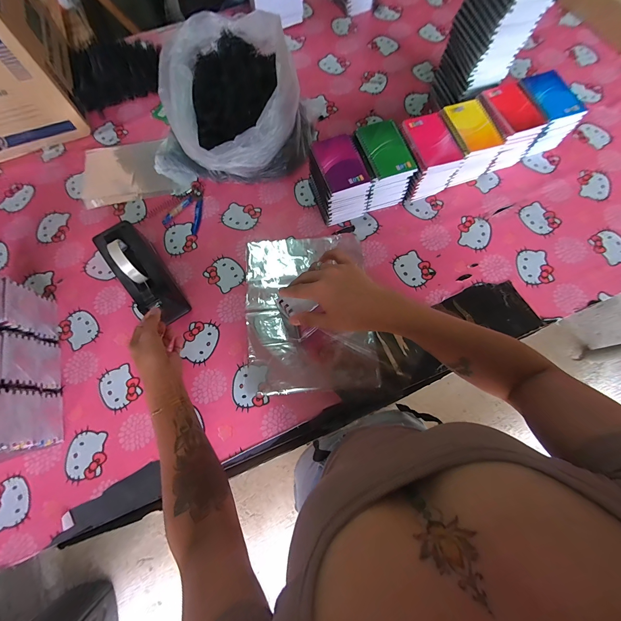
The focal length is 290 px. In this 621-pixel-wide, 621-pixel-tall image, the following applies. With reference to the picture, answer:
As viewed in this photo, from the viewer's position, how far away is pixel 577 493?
0.20 metres

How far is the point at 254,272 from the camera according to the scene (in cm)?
63.6

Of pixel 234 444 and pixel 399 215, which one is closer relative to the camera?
pixel 234 444

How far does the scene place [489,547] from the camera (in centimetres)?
18.3

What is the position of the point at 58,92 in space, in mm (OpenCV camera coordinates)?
(-582, -503, 674)

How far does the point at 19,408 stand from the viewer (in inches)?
18.64

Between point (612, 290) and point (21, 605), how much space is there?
2433 millimetres

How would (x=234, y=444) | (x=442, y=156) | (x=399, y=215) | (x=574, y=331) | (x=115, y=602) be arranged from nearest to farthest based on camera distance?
1. (x=234, y=444)
2. (x=442, y=156)
3. (x=399, y=215)
4. (x=115, y=602)
5. (x=574, y=331)

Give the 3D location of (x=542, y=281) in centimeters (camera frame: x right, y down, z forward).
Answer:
(49.5, -6.2, 62.1)

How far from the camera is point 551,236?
66.1 centimetres

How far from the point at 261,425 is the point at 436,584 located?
15.98 inches

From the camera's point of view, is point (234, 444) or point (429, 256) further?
point (429, 256)

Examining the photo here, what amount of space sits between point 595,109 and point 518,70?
0.23 meters

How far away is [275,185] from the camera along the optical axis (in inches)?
27.71

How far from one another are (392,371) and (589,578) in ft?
1.36

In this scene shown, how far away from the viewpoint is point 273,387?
0.56 meters

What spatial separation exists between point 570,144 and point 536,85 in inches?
7.42

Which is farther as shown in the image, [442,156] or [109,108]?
[109,108]

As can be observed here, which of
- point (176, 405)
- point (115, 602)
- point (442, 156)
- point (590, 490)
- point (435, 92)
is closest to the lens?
point (590, 490)

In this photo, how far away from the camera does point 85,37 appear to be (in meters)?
1.67

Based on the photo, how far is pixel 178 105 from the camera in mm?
625

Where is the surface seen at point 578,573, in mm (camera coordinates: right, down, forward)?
(145, 141, 157)

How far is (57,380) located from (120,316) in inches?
6.27
